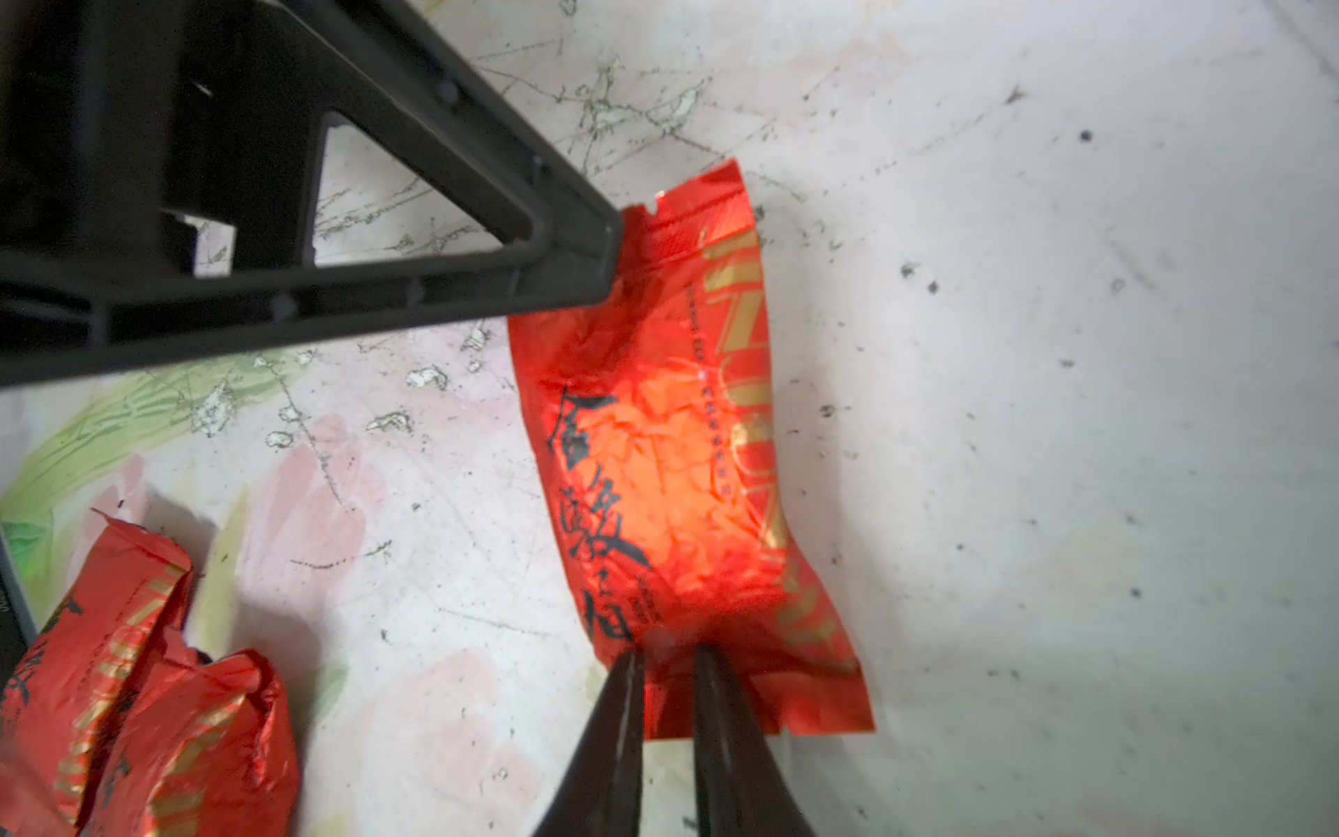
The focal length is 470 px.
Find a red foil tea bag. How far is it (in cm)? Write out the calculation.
Location: (674, 471)
Edge pixels: (548, 505), (774, 451)
Size in the image = sqrt((774 - 548)^2 + (505 - 451)^2) = 232 px
Actual size ≈ 4.4 cm
Distance = focal length * actual size / size in the image = 470 * 4.4 / 232 = 8.9 cm
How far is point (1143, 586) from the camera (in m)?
0.08
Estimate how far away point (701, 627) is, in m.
0.08
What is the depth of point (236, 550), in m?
0.17
